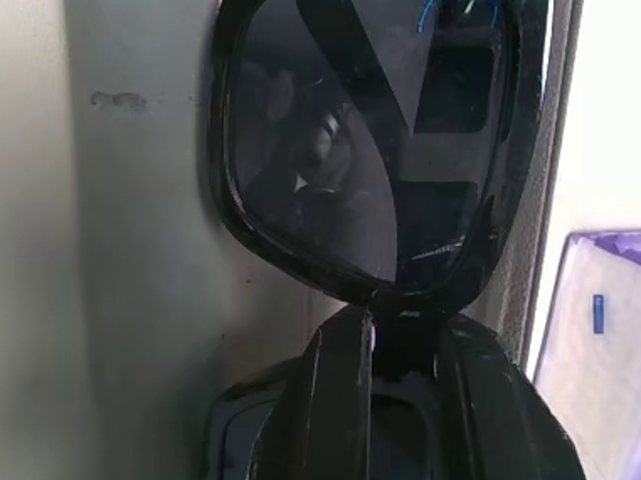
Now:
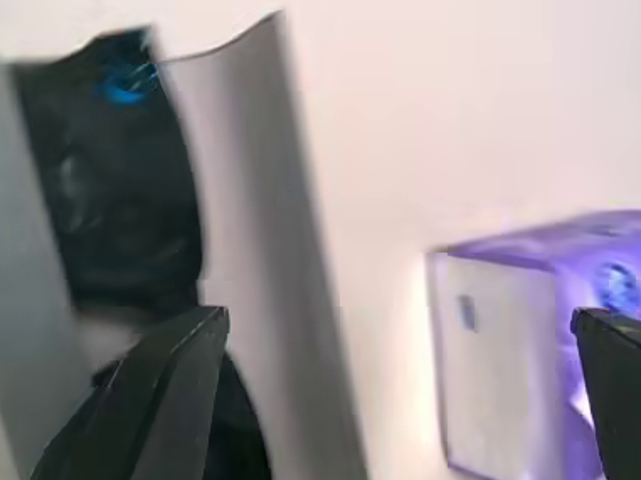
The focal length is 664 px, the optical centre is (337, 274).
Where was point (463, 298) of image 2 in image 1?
[597, 296]
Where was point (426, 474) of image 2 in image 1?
hidden
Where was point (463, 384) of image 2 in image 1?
[569, 385]
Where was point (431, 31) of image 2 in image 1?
out of view
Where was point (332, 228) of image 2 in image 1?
hidden
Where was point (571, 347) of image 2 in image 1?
out of view
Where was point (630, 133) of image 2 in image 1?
out of view
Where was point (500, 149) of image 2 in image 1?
out of view
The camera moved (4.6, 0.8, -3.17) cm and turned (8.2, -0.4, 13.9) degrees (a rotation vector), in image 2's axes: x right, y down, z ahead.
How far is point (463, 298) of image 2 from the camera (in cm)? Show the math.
In image 1: (597, 296)
Lens distortion: small
Corrected for the turn = (597, 296) rotated by (-8.2, 0.4, -13.9) degrees = (614, 327)
Shift in x = 614 - 463 = 151 px
Pixels from centre = 614 - 337 = 277 px
Depth = (focal length * move right - pixels from centre * move ahead) / shift = (664 * 4.6 - 277 * (-3.17)) / 151 = (3054.4 - (-878.09)) / 151 = 3932.49 / 151 = 26.0 cm
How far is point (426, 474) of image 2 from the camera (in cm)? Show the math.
In image 1: hidden, so can't triangulate
Depth by eye ~ 27.3 cm
